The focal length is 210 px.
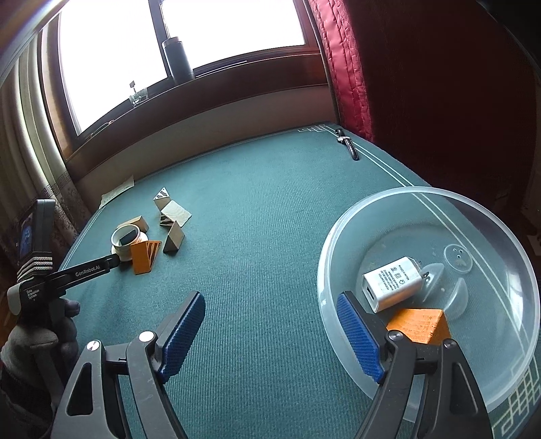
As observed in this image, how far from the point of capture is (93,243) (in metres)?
0.337

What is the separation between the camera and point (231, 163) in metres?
0.434

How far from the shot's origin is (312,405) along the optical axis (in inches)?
4.05

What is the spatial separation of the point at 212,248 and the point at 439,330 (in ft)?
0.776

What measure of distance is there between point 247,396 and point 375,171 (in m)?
0.333

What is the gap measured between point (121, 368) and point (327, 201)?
26.3 cm

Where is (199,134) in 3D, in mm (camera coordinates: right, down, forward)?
(-222, -316, 557)

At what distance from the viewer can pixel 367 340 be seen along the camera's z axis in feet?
0.231

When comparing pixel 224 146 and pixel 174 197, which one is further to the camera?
pixel 224 146

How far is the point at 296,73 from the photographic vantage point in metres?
0.476

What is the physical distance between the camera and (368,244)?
19.0 centimetres

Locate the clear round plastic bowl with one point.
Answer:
(500, 337)

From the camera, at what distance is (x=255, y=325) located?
15.8 centimetres

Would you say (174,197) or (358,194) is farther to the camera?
(174,197)

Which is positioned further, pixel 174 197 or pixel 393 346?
pixel 174 197

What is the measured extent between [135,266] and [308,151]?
369 millimetres

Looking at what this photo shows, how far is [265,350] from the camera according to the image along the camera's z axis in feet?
0.462

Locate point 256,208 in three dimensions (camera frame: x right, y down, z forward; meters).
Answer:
(-0.021, -0.039, 0.279)
